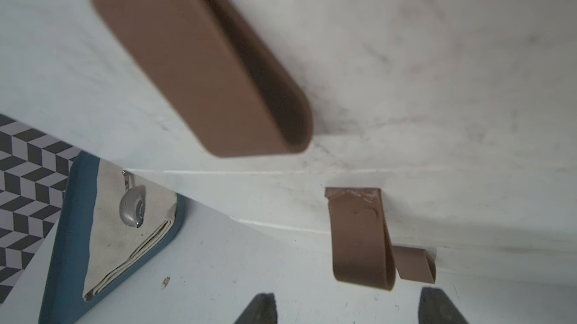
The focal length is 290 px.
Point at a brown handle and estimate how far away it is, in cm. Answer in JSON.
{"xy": [165, 10], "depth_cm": 4.4}
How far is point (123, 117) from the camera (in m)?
0.088
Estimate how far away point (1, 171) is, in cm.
44.2
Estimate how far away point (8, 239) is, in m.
0.454
